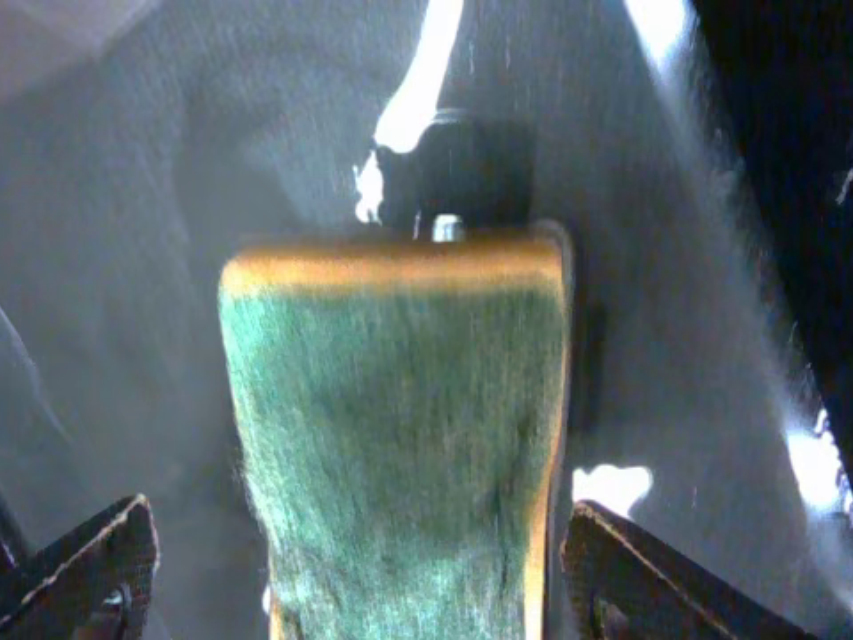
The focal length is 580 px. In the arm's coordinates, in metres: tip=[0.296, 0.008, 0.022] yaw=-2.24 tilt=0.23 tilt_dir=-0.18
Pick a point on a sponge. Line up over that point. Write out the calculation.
Sponge: pixel (398, 409)
Going straight down, the gripper lands at: (358, 516)
Error right in the image ≈ 0.007 m
Error up in the image ≈ 0.019 m
Image right, in the arm's axes = (cos(yaw), sin(yaw)) = (cos(-2.24), sin(-2.24)) = (-0.620, -0.784)
Image up, in the arm's axes = (-sin(yaw), cos(yaw)) = (0.784, -0.620)
Move = error right × image right + error up × image up = 0.007 × (-0.620, -0.784) + 0.019 × (0.784, -0.620) = (0.011, -0.017) m
New position = tip + move = (0.296, 0.008) + (0.011, -0.017) = (0.307, -0.009) m
Distance to move = √(0.011² + (-0.017)²) = 0.02025 m
Already lined up (within 0.02 m)? 0.02025 ≥ 0.02, so no
